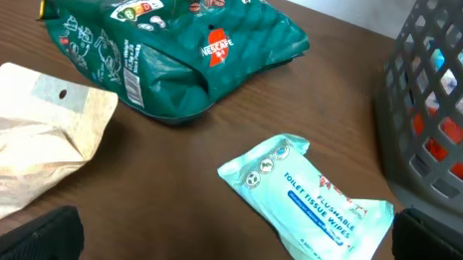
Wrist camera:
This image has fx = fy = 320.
Relative to the jaws, the side-to-side position of the beige pouch is 13.9 cm left.
The gripper's remaining advance to be level with the green Nescafe bag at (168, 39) is 20.3 cm.
Along its own axes, the gripper should go toward the green Nescafe bag by 5.7 cm left and 0.5 cm up.
The straight-line distance between the gripper tips and the light blue wipes packet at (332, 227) is 14.8 cm.
